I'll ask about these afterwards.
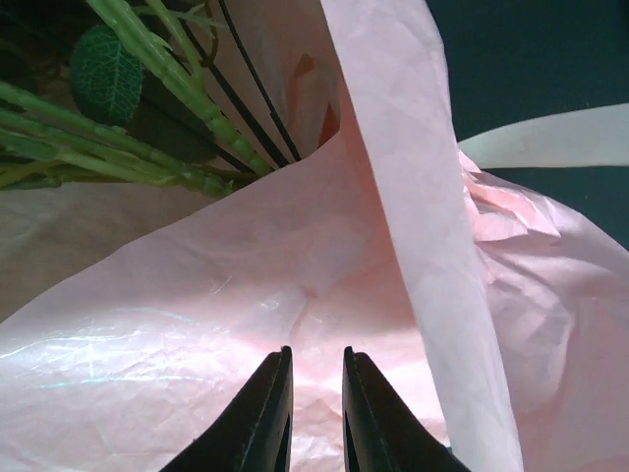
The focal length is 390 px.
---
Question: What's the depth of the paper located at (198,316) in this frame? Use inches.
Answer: The camera is 6.3 inches from the paper located at (198,316).

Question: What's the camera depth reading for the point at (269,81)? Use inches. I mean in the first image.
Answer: That's 7.2 inches.

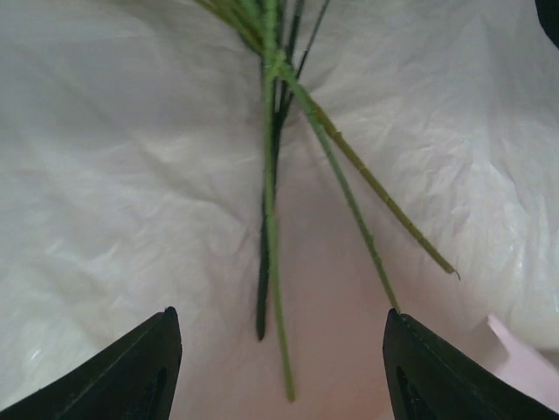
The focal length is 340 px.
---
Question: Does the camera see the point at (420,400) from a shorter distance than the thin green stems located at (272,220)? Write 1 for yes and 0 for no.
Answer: 1

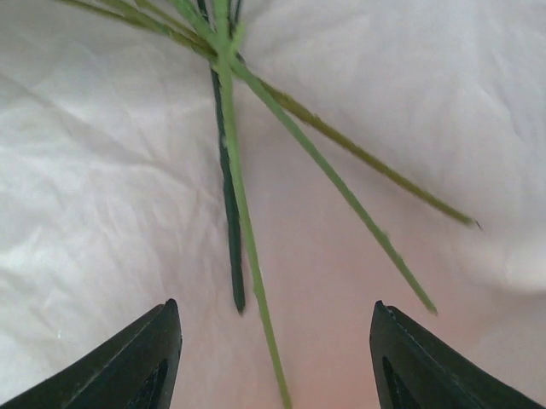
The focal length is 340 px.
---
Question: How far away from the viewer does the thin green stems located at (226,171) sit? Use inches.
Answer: Looks like 7.4 inches.

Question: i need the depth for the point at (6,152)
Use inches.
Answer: It's roughly 6.4 inches from the lens.

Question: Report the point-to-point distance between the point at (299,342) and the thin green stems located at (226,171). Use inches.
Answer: Just about 4.7 inches.

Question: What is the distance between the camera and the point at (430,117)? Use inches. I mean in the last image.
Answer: The point at (430,117) sits about 7.9 inches away.

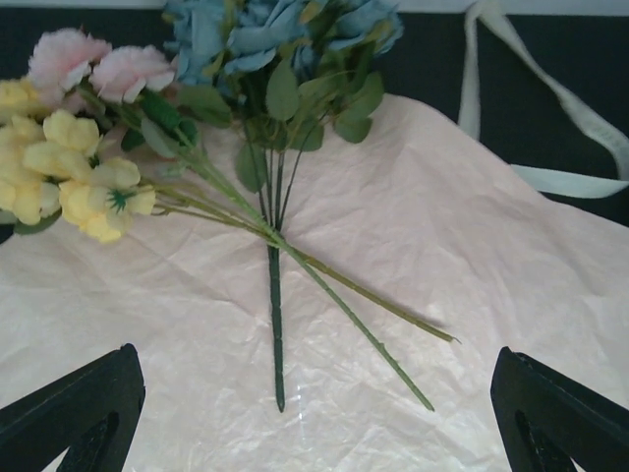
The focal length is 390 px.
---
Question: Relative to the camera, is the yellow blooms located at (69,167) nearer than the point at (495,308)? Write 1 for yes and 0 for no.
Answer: 1

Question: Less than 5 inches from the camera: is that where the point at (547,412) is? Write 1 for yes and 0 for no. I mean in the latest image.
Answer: 1

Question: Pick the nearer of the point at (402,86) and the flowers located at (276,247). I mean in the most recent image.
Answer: Closer: the flowers located at (276,247)

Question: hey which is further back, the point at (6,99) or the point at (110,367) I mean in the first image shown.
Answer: That would be the point at (110,367).

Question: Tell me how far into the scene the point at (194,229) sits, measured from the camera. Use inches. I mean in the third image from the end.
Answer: The point at (194,229) sits about 8.8 inches away.

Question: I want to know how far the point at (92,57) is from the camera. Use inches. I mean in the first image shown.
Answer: I'd estimate 4.3 inches.

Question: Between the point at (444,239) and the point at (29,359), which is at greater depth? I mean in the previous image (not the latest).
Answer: My answer is the point at (444,239).

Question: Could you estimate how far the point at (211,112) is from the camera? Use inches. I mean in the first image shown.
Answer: 4.8 inches or so.

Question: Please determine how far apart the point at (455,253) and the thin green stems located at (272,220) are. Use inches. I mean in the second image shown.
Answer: My estimate is 5.6 inches.

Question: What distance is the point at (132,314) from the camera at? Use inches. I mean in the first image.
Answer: Its depth is about 5.9 inches.

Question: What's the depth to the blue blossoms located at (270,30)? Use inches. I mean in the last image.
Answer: Close to 12.5 inches.

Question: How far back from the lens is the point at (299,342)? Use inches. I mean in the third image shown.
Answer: Looks like 8.6 inches.

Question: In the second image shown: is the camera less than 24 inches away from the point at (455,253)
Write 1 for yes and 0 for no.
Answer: 1

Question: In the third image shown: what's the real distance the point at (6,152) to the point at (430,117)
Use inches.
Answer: About 9.1 inches.

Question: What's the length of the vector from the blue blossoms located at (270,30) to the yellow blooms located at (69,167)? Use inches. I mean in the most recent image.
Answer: I get 7.6 inches.

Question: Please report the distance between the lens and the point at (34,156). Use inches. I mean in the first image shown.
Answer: Estimated at 3.7 inches.

